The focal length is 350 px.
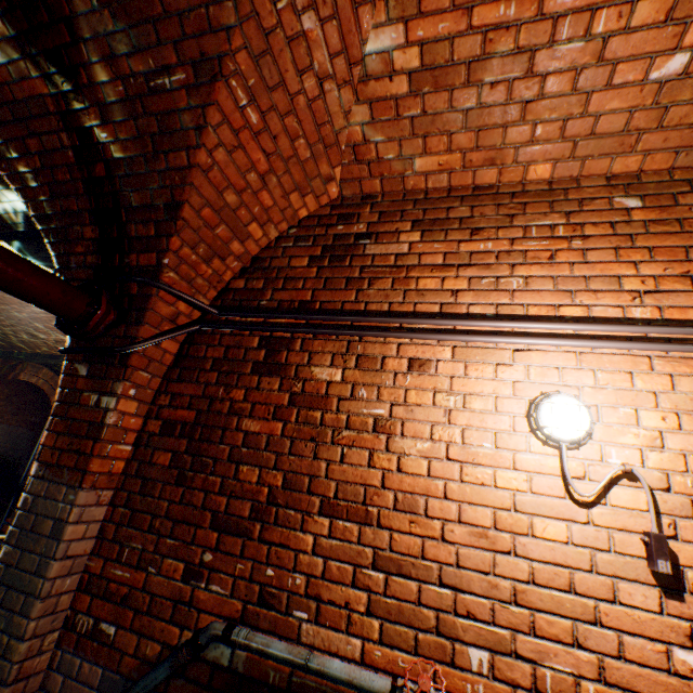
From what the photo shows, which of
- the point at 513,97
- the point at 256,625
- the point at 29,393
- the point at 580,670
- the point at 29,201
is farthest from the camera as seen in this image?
the point at 29,393

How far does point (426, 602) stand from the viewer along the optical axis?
157cm

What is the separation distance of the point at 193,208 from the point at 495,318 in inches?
75.5

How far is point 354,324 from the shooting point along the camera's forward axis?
7.23 ft

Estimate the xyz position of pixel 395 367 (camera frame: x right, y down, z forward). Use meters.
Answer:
(0.29, 0.12, 2.03)

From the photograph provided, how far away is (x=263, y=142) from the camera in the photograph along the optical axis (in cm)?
210

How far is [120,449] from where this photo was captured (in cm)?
221

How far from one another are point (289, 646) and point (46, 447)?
1.90 meters

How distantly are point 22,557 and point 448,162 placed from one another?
3.49m

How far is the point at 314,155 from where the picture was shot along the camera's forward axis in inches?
91.0

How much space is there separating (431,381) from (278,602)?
137 centimetres

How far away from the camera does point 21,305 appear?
7.49 metres

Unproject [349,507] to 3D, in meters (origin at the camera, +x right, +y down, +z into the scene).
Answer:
(0.01, 0.84, 1.80)

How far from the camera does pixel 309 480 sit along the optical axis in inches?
75.2

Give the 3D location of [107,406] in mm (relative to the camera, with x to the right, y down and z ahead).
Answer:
(-1493, 376, 2166)

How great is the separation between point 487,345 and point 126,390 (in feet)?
7.27

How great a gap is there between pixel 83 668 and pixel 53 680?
194 millimetres

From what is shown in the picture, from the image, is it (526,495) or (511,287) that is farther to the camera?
(511,287)

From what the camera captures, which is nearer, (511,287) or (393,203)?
(511,287)

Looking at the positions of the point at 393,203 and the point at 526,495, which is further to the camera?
the point at 393,203

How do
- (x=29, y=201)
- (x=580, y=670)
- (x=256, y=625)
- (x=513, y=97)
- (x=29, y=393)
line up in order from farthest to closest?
1. (x=29, y=393)
2. (x=29, y=201)
3. (x=513, y=97)
4. (x=256, y=625)
5. (x=580, y=670)

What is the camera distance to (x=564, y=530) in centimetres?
154

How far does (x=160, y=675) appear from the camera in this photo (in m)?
1.65
